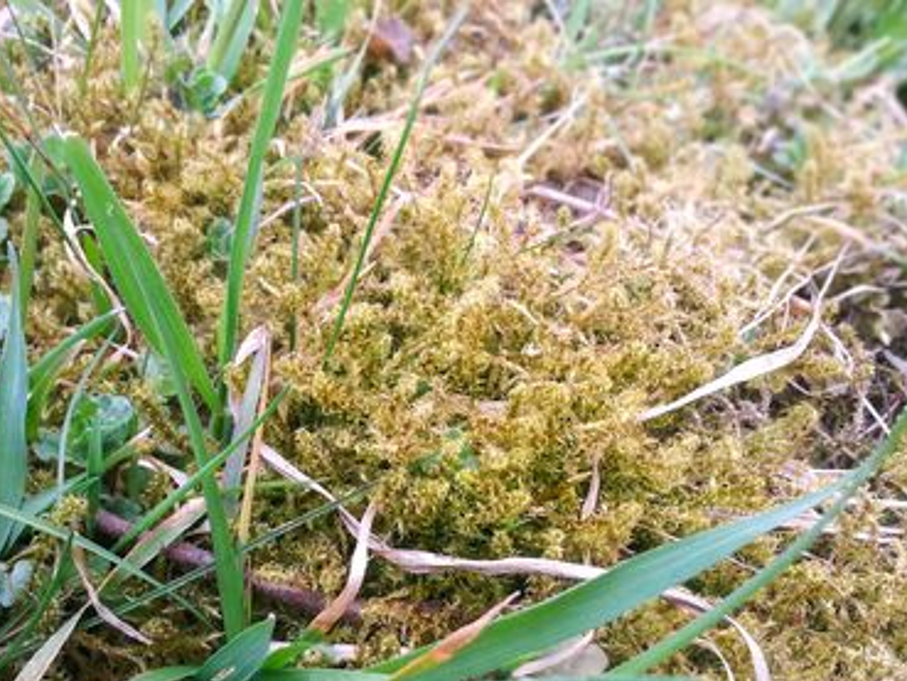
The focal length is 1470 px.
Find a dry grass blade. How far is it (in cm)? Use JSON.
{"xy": [529, 569], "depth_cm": 22.8}
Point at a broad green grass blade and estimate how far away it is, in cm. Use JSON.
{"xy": [173, 347], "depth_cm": 22.5}
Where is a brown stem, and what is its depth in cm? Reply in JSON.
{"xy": [178, 547], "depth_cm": 23.3}
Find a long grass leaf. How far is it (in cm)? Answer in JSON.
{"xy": [603, 596], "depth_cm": 20.4}
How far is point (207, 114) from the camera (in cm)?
29.0
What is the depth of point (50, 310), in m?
0.261
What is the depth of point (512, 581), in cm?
23.5
